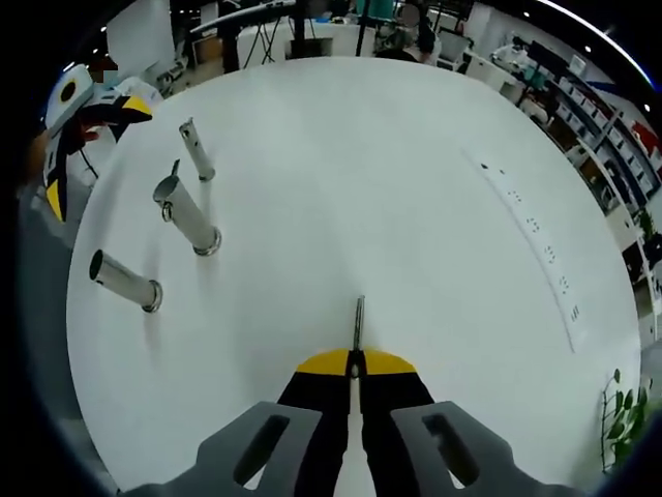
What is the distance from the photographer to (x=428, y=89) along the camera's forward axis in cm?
33.4

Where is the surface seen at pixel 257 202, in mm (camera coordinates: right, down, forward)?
(-71, -41, 165)

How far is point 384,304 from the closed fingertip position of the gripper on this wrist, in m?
0.038

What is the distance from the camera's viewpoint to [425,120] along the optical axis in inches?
10.08

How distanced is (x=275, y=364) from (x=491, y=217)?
228mm

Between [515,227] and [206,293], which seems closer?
[206,293]

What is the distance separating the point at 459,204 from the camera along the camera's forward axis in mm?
186

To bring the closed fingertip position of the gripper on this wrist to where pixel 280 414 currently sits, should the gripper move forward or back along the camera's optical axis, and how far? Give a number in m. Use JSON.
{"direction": "back", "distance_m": 0.075}

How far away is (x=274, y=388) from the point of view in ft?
0.355

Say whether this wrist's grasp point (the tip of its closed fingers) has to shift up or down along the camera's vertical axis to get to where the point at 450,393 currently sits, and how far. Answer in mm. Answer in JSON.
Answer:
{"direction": "down", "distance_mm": 34}

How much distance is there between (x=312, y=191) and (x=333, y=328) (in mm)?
109

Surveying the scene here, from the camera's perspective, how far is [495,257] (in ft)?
0.539

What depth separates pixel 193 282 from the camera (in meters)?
0.131

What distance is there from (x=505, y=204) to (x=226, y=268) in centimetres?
28.3

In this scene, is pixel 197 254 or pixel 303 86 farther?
pixel 303 86

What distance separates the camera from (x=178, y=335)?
112 mm

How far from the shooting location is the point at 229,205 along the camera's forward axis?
0.530 feet

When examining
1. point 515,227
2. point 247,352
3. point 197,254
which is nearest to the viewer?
point 247,352

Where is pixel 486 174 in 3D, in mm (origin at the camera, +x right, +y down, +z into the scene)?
(176, -97, 218)

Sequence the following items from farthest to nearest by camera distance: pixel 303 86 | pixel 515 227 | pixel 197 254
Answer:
pixel 303 86 > pixel 515 227 > pixel 197 254

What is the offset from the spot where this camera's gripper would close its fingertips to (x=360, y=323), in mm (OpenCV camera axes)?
(6, -18, 6)

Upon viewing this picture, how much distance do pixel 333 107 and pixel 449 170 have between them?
0.170 m

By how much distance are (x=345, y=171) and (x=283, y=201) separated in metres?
0.063

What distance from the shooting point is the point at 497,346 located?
0.129 meters

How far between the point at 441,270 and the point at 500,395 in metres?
0.117

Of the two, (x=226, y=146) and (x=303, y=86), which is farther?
(x=303, y=86)

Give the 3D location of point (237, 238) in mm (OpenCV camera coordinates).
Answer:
(-80, -11, 149)
